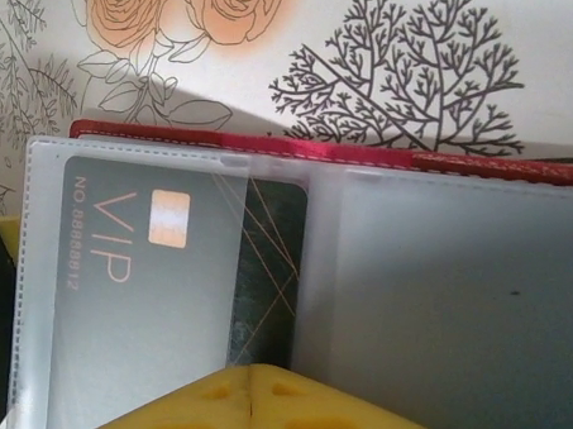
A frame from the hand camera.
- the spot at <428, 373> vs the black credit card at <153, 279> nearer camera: the spot at <428, 373>
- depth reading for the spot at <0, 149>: 17.1 cm
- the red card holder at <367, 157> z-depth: 8.7 cm
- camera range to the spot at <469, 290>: 7.7 cm
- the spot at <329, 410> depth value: 7.4 cm
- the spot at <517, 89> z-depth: 7.6 cm
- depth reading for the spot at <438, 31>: 8.2 cm
